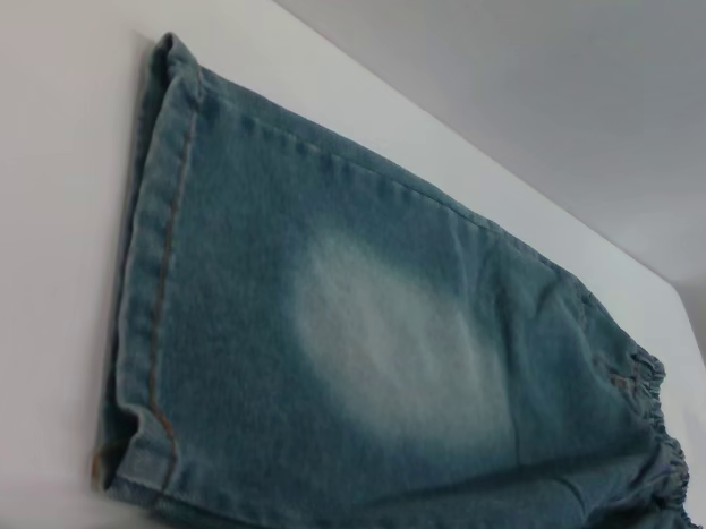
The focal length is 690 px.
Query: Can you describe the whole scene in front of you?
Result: A blue denim garment with a faded patch in the middle lies flat on a plain white surface. One end has a stitched hem, and the other end is gathered as if elasticated. Behind the white surface is a plain pale grey area.
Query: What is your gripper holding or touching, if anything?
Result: Nothing that can be seen; no gripper is in view.
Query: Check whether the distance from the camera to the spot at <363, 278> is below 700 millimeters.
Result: yes
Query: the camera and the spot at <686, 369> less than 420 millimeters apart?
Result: no
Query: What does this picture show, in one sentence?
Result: It shows a piece of blue denim clothing, probably a pair of shorts or trousers, laid out on a white surface.
